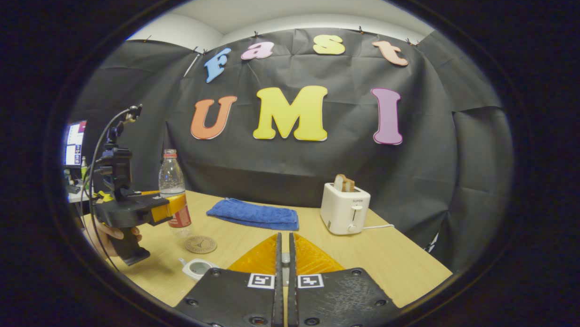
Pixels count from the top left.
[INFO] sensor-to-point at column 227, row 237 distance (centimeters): 39.1
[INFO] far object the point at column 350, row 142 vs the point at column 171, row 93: point at column 171, row 93
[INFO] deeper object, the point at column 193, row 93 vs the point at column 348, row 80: point at column 193, row 93
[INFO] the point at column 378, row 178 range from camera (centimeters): 59.8
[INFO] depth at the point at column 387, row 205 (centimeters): 58.5
